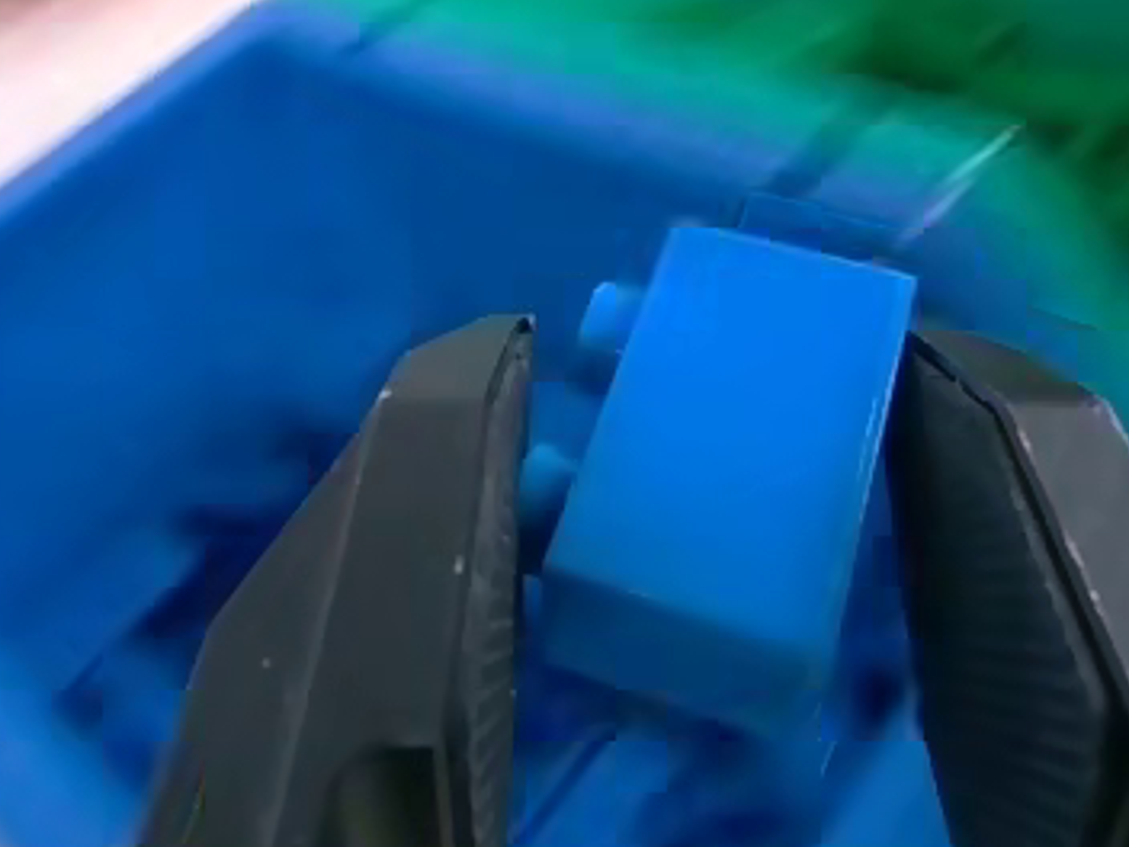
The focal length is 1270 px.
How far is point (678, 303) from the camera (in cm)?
9.3
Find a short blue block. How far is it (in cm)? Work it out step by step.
Position in the image: (726, 457)
Opposite edges: (670, 710), (763, 238)
Size in pixels = √((763 - 670)² + (710 - 238)²) = 481 px
Real size ≈ 3.5 cm
Distance from the camera = focal length · real size / size in pixels = 1270 · 3.5 / 481 = 9.2 cm
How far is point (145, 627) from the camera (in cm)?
20.5
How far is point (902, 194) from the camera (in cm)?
13.7
